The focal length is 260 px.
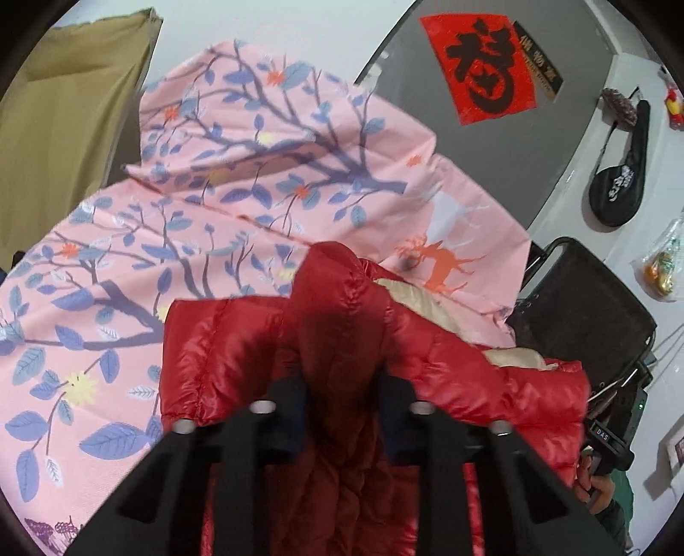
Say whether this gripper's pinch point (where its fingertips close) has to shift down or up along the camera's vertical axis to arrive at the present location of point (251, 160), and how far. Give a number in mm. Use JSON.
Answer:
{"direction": "up", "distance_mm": 233}

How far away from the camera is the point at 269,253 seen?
370 mm

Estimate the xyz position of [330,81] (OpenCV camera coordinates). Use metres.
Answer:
(-0.019, -0.323, 0.308)

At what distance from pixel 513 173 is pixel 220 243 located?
84.1cm

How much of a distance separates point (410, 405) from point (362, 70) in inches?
25.20

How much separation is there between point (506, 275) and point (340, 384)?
66.7 cm

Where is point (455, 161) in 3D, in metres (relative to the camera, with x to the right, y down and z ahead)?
(0.314, -0.359, 0.614)

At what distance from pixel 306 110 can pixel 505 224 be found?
1.626 feet

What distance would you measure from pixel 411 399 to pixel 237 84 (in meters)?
0.444

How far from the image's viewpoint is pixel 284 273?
0.357 metres

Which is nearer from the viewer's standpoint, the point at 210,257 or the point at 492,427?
the point at 492,427

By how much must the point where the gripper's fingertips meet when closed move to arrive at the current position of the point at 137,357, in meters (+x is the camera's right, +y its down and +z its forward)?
(-0.167, 0.020, 0.029)

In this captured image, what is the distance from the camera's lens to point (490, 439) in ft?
0.199

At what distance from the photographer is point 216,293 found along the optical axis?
0.869 feet

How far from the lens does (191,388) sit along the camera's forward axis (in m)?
0.124

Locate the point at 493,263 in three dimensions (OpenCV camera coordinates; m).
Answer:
(0.382, -0.068, 0.585)

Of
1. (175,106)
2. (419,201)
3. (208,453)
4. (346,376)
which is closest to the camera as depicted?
(208,453)

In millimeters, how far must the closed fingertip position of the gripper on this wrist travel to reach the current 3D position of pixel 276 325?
53

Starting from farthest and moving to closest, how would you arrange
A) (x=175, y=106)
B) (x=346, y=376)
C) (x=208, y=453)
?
1. (x=175, y=106)
2. (x=346, y=376)
3. (x=208, y=453)

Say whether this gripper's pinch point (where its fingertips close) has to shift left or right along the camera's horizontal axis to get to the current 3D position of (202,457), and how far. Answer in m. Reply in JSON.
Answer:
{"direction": "left", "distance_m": 0.043}

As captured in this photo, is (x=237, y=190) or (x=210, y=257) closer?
(x=210, y=257)

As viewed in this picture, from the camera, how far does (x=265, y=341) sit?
0.152m

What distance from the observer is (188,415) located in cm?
11.4

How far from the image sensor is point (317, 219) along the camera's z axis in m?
0.442

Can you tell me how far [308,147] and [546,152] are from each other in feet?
2.732

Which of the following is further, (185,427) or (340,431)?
(340,431)

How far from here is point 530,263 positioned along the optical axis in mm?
710
